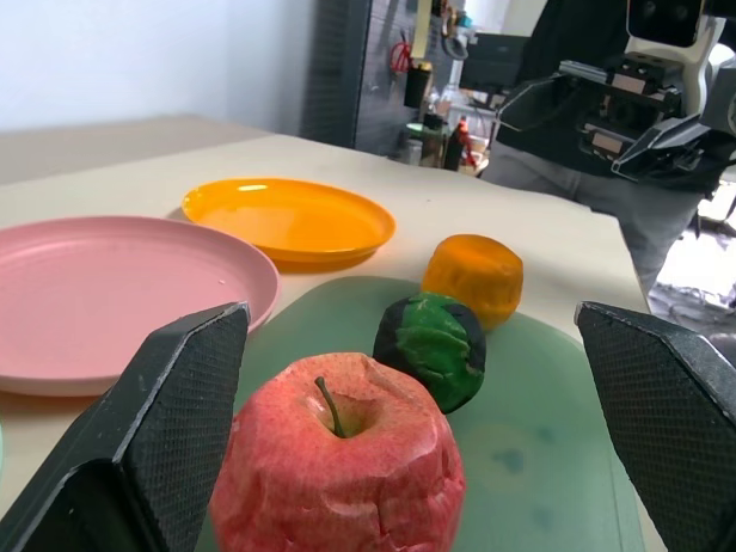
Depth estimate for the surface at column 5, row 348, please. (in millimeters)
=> Approx. 239 mm
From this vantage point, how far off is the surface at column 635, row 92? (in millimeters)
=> Approx. 276 mm
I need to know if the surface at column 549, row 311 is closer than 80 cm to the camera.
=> Yes
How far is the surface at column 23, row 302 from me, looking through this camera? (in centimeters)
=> Approx. 28.0 cm
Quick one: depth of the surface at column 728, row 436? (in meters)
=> Approx. 0.060 m
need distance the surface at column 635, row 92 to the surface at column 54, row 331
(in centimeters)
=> Approx. 36.2 cm
